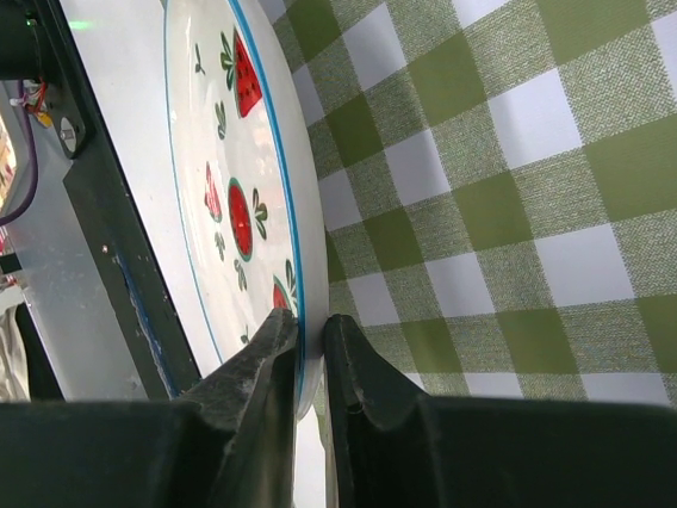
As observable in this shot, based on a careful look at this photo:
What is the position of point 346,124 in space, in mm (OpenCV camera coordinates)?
(3, -56, 204)

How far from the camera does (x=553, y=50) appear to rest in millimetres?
142

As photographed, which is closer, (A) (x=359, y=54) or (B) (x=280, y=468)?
(B) (x=280, y=468)

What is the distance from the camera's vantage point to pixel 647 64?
0.13 metres

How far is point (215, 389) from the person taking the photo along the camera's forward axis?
0.08 meters

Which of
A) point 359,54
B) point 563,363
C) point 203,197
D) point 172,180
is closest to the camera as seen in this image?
point 563,363

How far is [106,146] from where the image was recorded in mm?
378

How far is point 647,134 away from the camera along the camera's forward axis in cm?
13.2

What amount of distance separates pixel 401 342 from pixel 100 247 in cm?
35.2

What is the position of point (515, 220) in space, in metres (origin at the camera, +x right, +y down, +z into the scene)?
(0.061, -0.012, 0.165)

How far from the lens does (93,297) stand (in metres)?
0.51

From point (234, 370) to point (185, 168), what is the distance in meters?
0.21

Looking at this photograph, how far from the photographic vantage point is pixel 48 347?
0.76m

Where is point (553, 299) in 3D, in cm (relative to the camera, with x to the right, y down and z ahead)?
(7.4, 1.6, 16.3)

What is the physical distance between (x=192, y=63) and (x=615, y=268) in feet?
0.67

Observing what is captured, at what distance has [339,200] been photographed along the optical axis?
220mm

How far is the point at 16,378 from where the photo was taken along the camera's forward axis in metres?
0.99

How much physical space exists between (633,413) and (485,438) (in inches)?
0.44

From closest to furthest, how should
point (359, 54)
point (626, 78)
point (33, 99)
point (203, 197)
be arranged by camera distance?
point (626, 78), point (359, 54), point (203, 197), point (33, 99)

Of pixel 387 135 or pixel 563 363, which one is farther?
pixel 387 135

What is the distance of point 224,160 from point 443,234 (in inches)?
4.43

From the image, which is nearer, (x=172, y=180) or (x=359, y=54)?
(x=359, y=54)

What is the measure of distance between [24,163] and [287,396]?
0.56 meters
